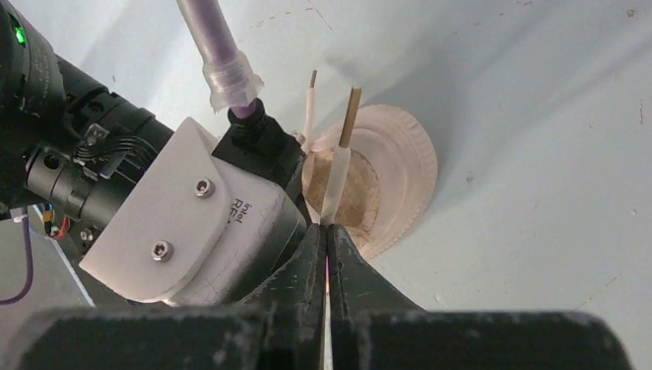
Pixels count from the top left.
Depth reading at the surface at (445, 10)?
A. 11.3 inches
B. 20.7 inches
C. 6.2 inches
A. 11.3 inches
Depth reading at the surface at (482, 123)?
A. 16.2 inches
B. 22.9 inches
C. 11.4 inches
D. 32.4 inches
C. 11.4 inches
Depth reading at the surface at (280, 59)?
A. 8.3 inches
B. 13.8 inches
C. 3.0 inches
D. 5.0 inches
B. 13.8 inches
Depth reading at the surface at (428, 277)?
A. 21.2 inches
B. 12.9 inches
B. 12.9 inches
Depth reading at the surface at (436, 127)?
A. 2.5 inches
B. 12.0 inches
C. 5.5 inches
B. 12.0 inches
